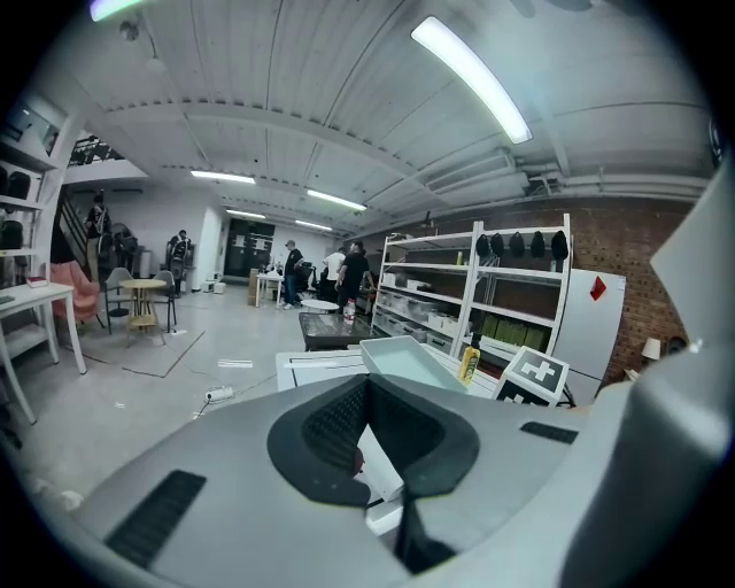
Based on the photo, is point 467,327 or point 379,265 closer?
point 467,327

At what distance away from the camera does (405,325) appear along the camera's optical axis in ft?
9.027

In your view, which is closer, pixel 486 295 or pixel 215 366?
pixel 215 366

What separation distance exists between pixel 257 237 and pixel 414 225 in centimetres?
521.4

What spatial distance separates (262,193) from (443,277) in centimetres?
513.3

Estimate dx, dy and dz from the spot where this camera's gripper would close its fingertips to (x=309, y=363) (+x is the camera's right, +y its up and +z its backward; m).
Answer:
(-0.219, -0.216, -0.494)

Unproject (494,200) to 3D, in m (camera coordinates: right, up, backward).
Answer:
(1.974, 1.407, -2.120)

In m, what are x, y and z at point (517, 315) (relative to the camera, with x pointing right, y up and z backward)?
(1.520, -0.237, -1.406)

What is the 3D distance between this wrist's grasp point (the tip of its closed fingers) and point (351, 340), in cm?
125.8

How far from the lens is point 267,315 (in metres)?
3.447

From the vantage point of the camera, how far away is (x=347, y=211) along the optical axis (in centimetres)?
501.8

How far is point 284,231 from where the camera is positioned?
18.694ft

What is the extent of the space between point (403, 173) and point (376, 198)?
1.292m

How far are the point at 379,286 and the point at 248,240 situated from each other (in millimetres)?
5021

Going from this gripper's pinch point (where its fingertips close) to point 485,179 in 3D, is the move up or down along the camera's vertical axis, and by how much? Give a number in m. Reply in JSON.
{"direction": "up", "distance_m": 1.541}

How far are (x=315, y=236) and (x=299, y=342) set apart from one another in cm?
459.1

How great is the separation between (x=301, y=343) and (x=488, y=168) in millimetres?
3681

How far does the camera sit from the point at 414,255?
3750 millimetres

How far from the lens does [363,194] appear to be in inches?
146.34

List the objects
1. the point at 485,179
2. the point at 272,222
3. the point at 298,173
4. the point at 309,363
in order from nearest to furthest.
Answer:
the point at 309,363 → the point at 485,179 → the point at 298,173 → the point at 272,222

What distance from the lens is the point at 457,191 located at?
2.227 m

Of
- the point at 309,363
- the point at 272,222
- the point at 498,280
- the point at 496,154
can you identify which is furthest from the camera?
the point at 272,222

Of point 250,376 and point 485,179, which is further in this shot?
point 485,179

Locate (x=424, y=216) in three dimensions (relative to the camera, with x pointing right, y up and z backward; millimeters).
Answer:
(1335, 1726, -3670)

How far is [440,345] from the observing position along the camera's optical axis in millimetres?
2183

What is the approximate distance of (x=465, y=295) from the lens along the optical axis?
1.929 m

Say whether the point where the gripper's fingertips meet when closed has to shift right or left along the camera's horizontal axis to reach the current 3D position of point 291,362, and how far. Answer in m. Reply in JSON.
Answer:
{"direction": "left", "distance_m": 0.281}
